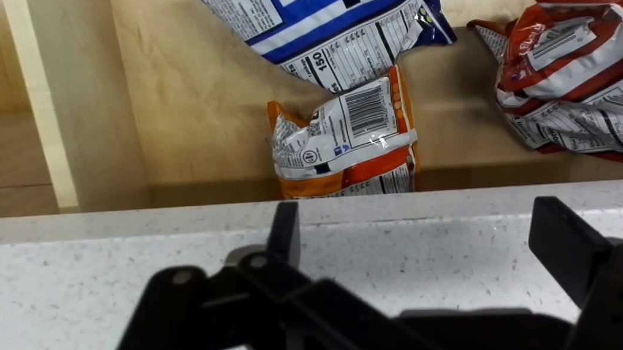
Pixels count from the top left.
- If I'm looking through this camera, how far away is the red snack bag located at [590, 83]? Tell me briefly.
- About 212 millimetres.
- Tell me how far into the scene pixel [550, 242] sits, measured from the camera. Tell me briefly.
- Roughly 141 millimetres.
- Where along the depth axis is the blue-and-white snack bag located at [336, 18], counting from the camera? Answer in a sentence.
- It's roughly 256 millimetres from the lens.
- Does the camera see pixel [348, 288] from a shorter distance than pixel [102, 60]? Yes or no?
- Yes
- Quick one: how much further out is pixel [7, 190] than the orange snack bag located at [344, 143]? Answer in a sentence.
- It's 128 millimetres farther away.
- Need depth of pixel [28, 275] from the camera. Tell me briefly.
- 215 millimetres.
